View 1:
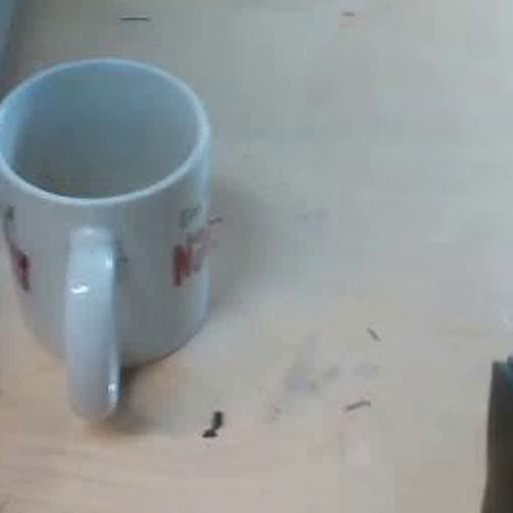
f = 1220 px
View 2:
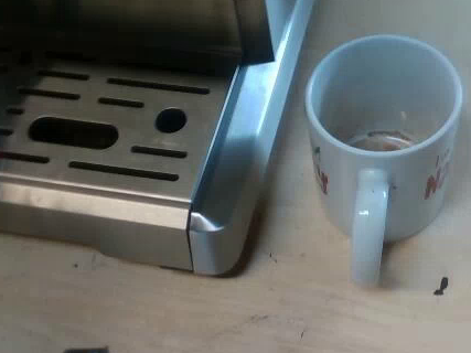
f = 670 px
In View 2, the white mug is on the right.
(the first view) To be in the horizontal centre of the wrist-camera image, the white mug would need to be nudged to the right.
